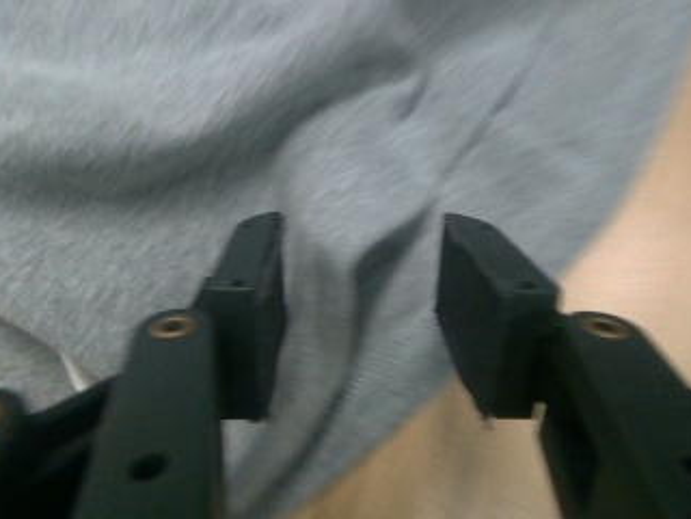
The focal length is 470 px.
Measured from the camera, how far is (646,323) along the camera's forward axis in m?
0.13

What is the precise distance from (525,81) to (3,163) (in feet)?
0.52

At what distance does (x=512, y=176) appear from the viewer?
139mm

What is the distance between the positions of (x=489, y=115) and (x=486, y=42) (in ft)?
0.11

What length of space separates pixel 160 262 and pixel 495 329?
0.08 metres

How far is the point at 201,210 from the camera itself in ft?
0.43

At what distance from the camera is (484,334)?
83mm

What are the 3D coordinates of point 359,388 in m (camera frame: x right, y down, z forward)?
(0.003, 0.028, 0.104)

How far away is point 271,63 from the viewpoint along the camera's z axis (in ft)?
0.45

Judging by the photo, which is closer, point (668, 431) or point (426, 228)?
point (668, 431)

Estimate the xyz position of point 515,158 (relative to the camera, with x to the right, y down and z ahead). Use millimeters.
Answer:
(51, -30, 142)

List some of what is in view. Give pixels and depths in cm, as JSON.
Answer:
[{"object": "grey fabric", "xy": [361, 269], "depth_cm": 11.6}]

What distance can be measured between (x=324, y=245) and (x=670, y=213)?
110 mm

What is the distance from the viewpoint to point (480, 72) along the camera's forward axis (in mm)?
159

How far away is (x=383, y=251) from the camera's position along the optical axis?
120mm

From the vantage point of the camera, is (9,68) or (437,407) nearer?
(437,407)

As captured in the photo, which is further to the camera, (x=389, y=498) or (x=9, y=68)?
(x=9, y=68)

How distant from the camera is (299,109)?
0.14 metres
